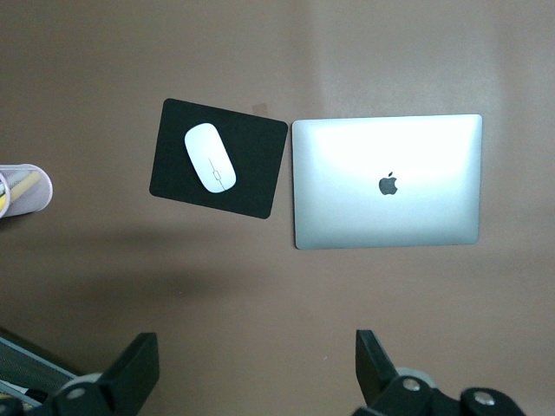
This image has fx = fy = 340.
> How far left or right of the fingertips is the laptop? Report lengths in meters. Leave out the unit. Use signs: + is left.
-0.176
